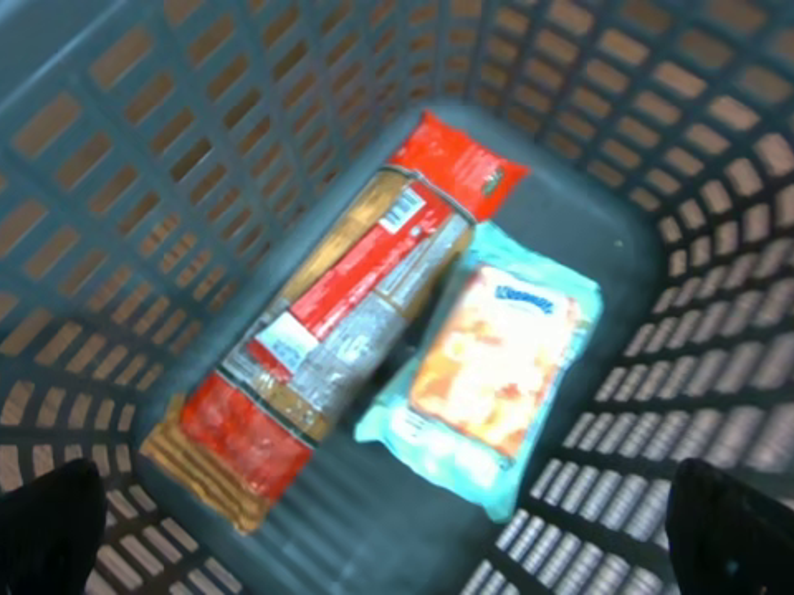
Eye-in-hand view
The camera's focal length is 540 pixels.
- If depth keying removed only the more distant of the barcode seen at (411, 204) and the teal pack, would the teal pack disappear from the picture?
= no
- If this picture were rotated 90 degrees counterclockwise, which of the teal packet seen at (459, 412) or the barcode would be further left?
= the barcode
- Scanning this photo from bottom to top, which do you reach first, the teal pack or the barcode?
= the teal pack
- Would a stick that only spans the distance from the camera to the teal packet seen at (459, 412) be long enough to touch the barcode from the camera?
= no
